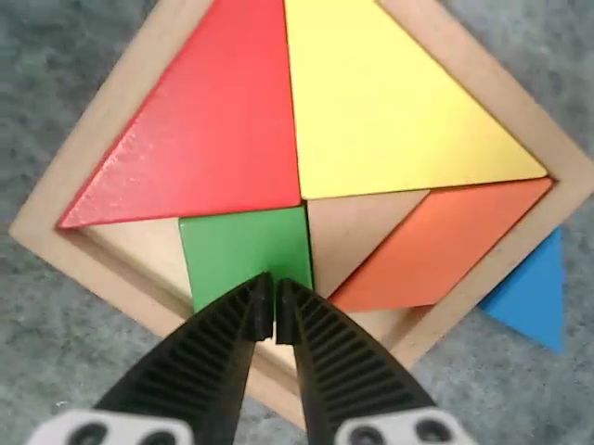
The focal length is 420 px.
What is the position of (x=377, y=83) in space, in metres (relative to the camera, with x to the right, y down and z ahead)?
(0.019, -0.036, 0.109)

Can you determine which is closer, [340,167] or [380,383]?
[380,383]

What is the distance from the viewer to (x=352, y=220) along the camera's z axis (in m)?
0.120

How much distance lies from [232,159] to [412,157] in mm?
49

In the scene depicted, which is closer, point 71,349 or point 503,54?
point 503,54

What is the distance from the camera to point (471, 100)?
11.1cm

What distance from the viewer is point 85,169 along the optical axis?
11.5 cm

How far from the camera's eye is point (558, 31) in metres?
0.116

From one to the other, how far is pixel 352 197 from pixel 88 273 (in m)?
0.081

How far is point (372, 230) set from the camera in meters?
0.121

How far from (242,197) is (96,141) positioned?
4.1cm

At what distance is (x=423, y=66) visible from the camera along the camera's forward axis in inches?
4.26

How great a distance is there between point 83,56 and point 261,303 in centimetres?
8.3

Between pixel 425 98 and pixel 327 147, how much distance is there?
0.094 feet

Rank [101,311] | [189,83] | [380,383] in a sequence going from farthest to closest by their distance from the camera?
[101,311]
[189,83]
[380,383]

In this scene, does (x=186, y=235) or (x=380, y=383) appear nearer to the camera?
(x=380, y=383)

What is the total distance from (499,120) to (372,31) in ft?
0.137

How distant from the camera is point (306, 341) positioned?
3.89 inches

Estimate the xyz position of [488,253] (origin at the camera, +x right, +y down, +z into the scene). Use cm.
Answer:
(5.4, 0.9, 12.5)

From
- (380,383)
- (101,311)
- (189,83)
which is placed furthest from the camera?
(101,311)

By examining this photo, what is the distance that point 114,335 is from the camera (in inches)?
5.49

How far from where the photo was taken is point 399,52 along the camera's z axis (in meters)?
0.107

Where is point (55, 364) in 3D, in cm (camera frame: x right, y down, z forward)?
(-8.5, 4.8, 14.2)
